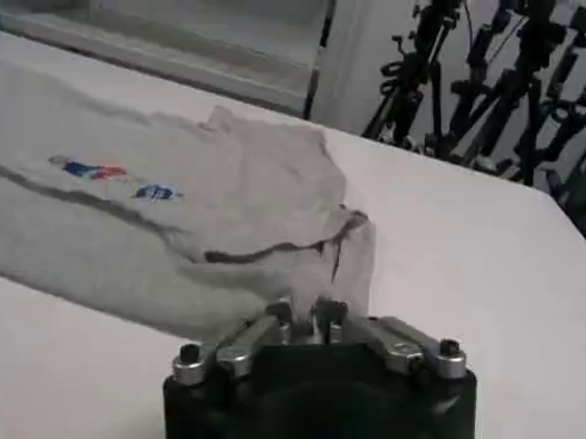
How distant is point <569, 339> from point <309, 205>? Use mm. Number only. Answer: 264
Roughly how far is point <449, 23> from point <205, 115> in the actual scene? Use mm. Number only. Answer: 633
Can you see whether point <309, 205> or point <22, 359> is farther from the camera? Answer: point <309, 205>
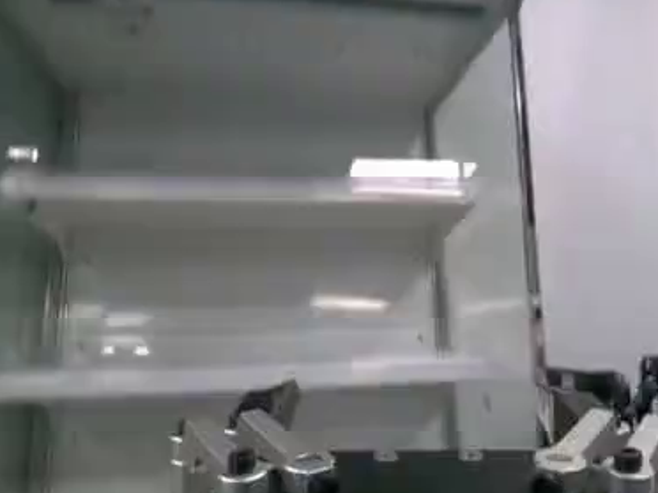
How distant is point <506, 294> from point <485, 221>? Use mm. Number only. Answer: 177
Roughly how far is point <545, 172> from point <142, 129> in the actual scene? Use mm. Number only. Answer: 1189
Can you see whether point <506, 294> or point <566, 94> is farther from the camera? Answer: point <566, 94>
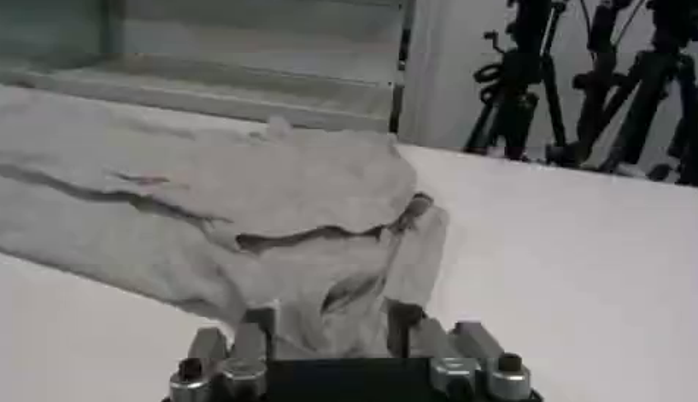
How distant is point <93, 245> from point <317, 263>? Use mm. Number only. Answer: 157
Roughly how far is point <590, 97> from point <163, 138> in the actual scene? Use mm. Number only. Answer: 858
Can you see whether point <317, 263> or point <216, 112> is farther from the camera? Answer: point <216, 112>
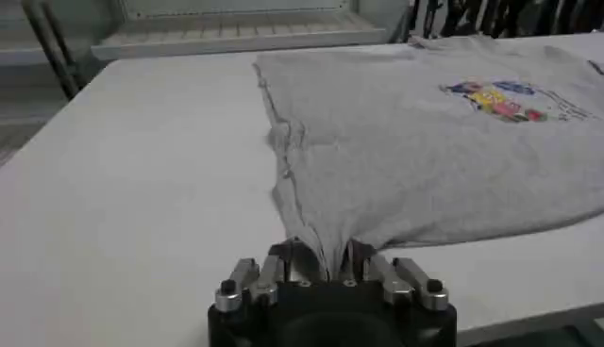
How distant is point <179, 175> from point <332, 100>? Use mm. Number only. Answer: 222
Roughly how far is point <86, 173> from point <494, 151> in the actual scene? Use mm. Number only. Answer: 407
Can you see whether point <86, 173> or point <332, 100> is farther from the camera? Answer: point <332, 100>
